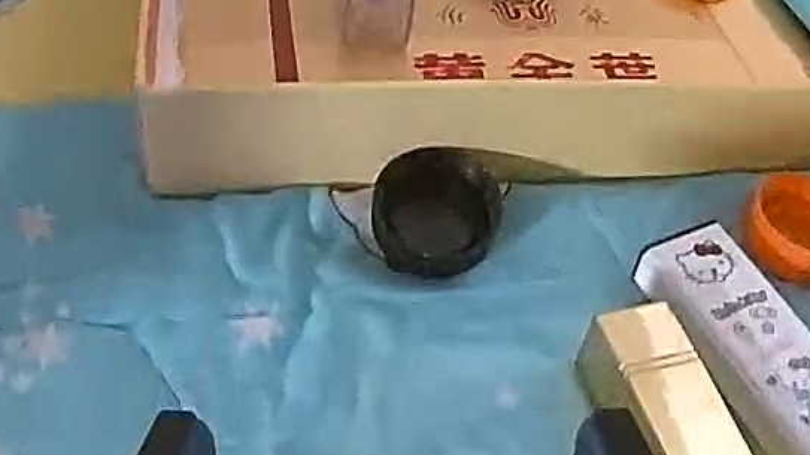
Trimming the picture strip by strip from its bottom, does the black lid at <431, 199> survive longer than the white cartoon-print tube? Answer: yes
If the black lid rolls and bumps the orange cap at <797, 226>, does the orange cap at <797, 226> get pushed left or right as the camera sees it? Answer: right
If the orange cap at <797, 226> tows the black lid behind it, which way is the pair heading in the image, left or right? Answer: right
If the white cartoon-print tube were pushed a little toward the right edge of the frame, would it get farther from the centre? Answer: yes
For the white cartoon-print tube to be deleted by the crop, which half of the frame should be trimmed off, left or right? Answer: right
